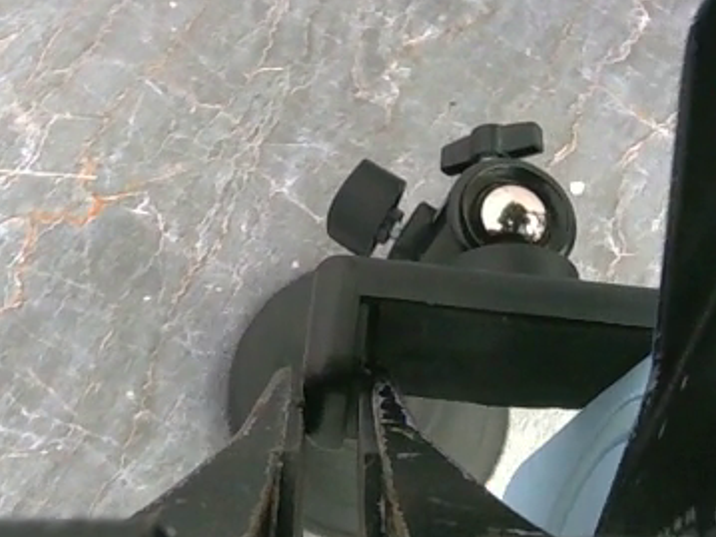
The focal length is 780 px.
closest to cam between point column 637, row 150 and point column 701, row 284?
Answer: Point column 701, row 284
Checking: how far is point column 685, row 496 from my camera right now?
Answer: 8.5 cm
Between point column 637, row 150 and point column 178, row 296, what's the distance?
Answer: 22.4 cm
how far apart point column 371, row 466 and point column 685, row 496
Answer: 3.6 cm
what depth is point column 166, row 26 at
Answer: 35.4 cm
Let me know whether point column 178, row 296 is farther from the camera than 54 cm.
Answer: No
Say whether point column 38, row 286 is located less than 50 cm from the camera that shot this.
Answer: Yes
How far into the scene is point column 371, row 466, counting from the camera?
Answer: 9.8 cm
